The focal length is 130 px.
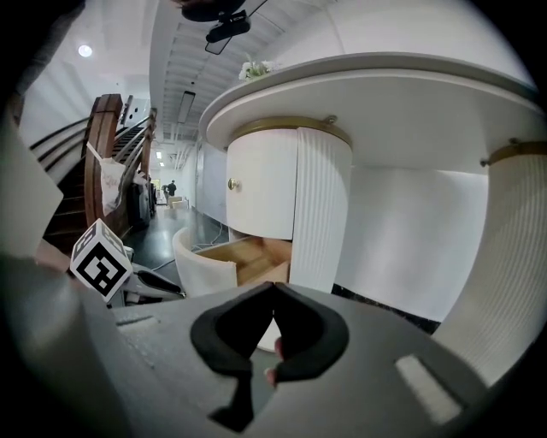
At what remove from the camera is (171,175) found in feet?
14.591

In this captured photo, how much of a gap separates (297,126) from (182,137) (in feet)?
16.290

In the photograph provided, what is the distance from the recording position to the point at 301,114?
0.680 feet

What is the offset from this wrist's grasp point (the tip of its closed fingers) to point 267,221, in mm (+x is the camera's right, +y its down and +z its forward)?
(-10, -51, 161)

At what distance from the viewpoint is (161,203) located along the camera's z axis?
14.248 ft

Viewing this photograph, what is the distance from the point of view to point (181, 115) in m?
1.944

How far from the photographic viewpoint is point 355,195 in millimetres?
580

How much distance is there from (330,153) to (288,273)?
0.286 metres

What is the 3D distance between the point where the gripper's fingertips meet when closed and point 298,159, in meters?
0.219

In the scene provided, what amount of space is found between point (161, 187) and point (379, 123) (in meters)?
6.446

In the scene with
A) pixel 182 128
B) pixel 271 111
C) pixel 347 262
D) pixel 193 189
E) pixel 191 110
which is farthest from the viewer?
pixel 193 189

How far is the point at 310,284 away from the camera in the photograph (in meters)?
0.311

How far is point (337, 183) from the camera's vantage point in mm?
268

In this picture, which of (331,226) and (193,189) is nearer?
(331,226)

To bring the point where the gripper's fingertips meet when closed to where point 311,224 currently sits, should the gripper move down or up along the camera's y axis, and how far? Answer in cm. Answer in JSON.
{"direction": "up", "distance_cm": 4.4}

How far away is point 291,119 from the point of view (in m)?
0.218

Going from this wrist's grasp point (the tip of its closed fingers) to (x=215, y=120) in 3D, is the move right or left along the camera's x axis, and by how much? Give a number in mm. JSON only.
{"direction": "left", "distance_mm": 122}

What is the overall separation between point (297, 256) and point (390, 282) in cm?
58.7

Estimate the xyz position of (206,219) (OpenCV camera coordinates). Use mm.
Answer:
(-1425, -17, 2503)

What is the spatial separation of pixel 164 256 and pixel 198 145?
348.1cm

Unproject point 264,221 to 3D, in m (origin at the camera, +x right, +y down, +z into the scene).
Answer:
(-0.022, 0.004, 0.270)

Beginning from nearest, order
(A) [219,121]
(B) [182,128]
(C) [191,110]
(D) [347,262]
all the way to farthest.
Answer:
(A) [219,121]
(D) [347,262]
(C) [191,110]
(B) [182,128]

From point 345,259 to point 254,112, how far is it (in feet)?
2.465

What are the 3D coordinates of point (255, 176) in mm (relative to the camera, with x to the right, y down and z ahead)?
(-41, -90, 259)

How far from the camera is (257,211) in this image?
270 millimetres

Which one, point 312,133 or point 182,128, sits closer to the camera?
point 312,133

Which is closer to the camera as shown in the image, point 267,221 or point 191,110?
point 267,221
